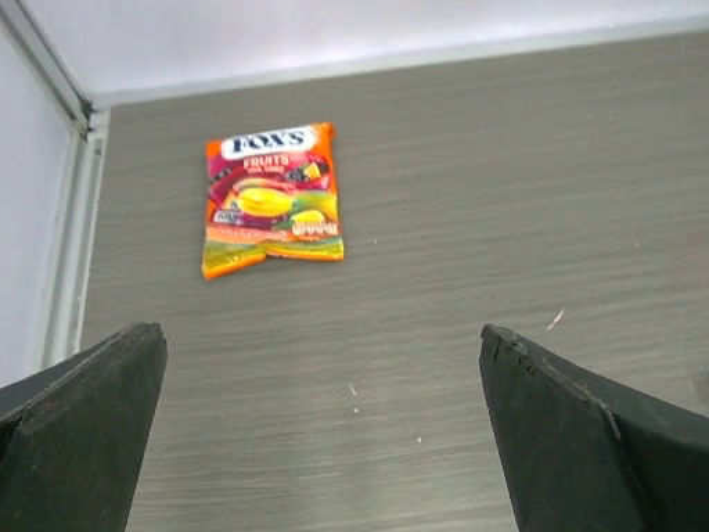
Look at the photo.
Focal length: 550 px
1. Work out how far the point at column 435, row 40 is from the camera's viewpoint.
635 millimeters
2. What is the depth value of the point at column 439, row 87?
610 millimeters
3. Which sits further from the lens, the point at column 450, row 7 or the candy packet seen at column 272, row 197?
the point at column 450, row 7
